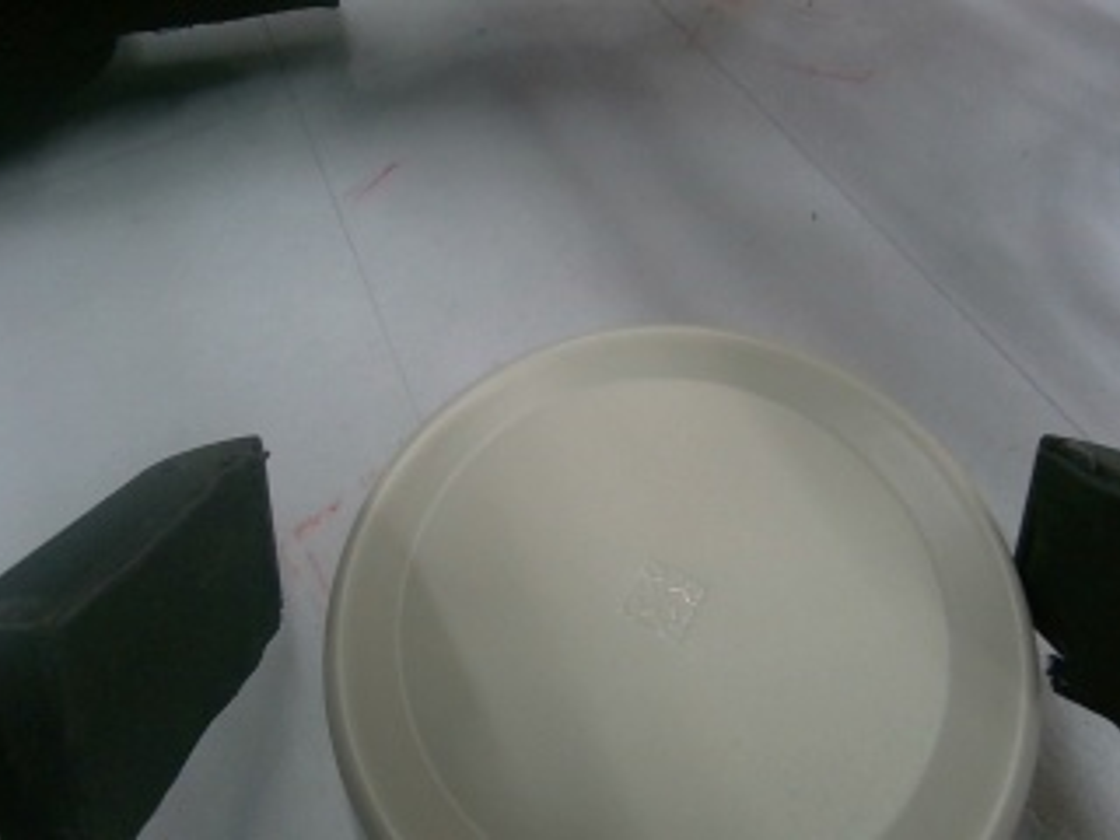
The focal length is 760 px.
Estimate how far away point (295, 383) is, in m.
0.135
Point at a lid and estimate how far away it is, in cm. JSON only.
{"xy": [680, 635], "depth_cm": 8.7}
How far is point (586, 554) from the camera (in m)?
0.093
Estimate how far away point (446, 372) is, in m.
0.134
